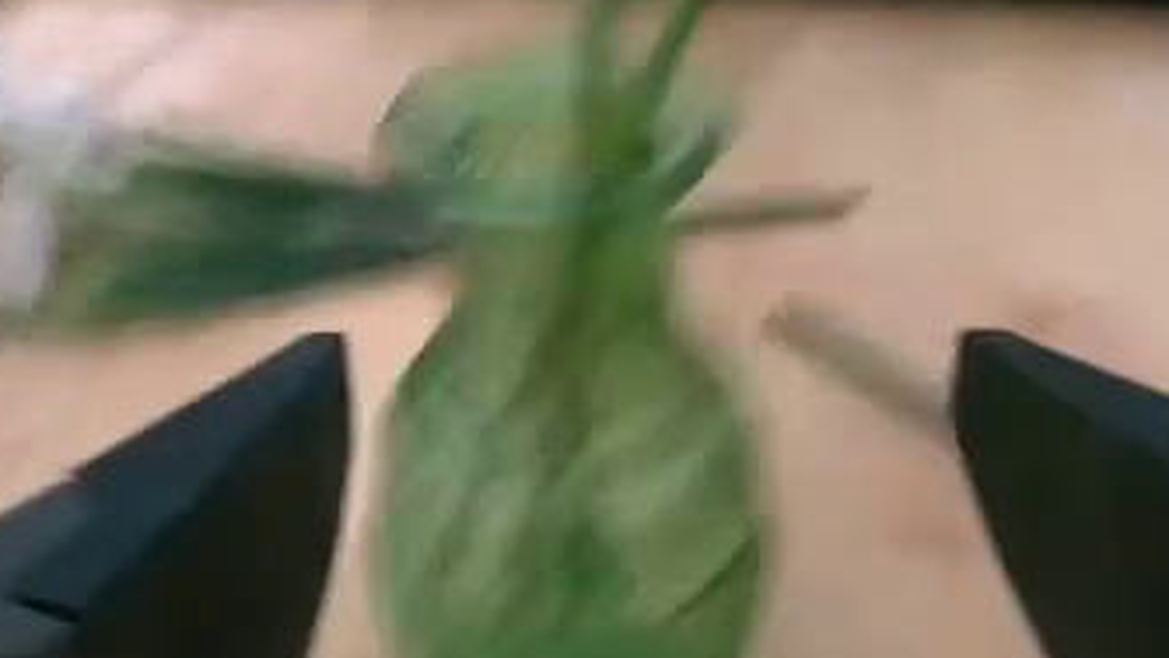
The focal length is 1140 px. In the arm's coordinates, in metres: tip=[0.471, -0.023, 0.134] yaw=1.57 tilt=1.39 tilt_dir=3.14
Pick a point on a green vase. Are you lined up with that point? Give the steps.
Green vase: pixel (572, 509)
Where the gripper would land if lowered straight down: below the image
Error right in the image ≈ -0.007 m
Error up in the image ≈ 0.040 m
Image right, in the arm's axes = (cos(yaw), sin(yaw)) = (cos(1.57), sin(1.57)) = (0.001, 1.000)
Image up, in the arm's axes = (-sin(yaw), cos(yaw)) = (-1.000, 0.001)
Move = error right × image right + error up × image up = -0.007 × (0.001, 1.000) + 0.040 × (-1.000, 0.001) = (-0.040, -0.007) m
Goal = tip + move = (0.471, -0.023) + (-0.040, -0.007) = (0.431, -0.030) m
Length of the move = √((-0.040)² + (-0.007)²) = 0.041 m
Lined up (within 0.02 m)? 0.041 ≥ 0.02, so no
